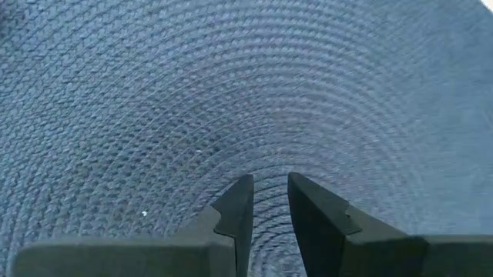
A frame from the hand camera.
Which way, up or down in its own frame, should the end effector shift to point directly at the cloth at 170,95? For pointing at the cloth at 170,95, the required vertical shift in gripper coordinates is up.
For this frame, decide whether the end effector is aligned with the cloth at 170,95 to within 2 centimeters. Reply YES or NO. NO
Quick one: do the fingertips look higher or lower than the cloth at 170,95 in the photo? In the photo, the fingertips appear lower than the cloth at 170,95.
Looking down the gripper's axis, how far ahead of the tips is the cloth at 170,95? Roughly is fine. Along the tool axis, the cloth at 170,95 sits beyond the tool tip by 1 inch.
